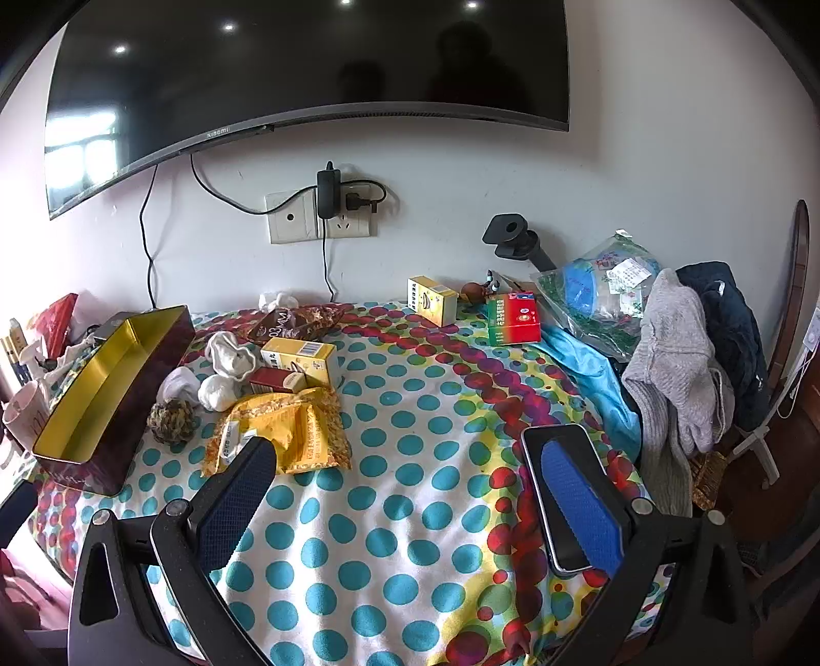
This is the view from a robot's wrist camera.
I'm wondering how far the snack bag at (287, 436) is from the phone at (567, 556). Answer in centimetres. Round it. About 24cm
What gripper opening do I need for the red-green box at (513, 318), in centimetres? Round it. About 7cm
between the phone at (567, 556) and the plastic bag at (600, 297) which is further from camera The plastic bag
